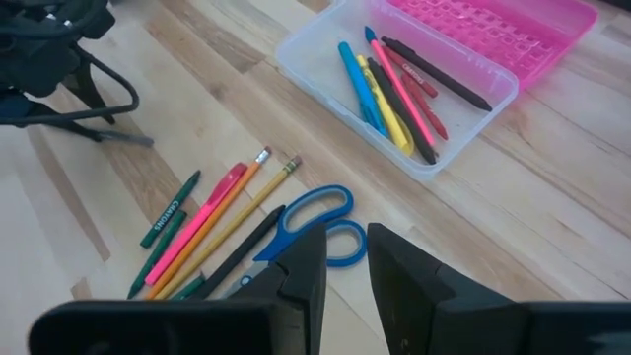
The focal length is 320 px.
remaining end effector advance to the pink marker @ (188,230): 0.16 m
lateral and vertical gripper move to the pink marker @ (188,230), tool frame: Left by 0.13 m and down by 0.09 m
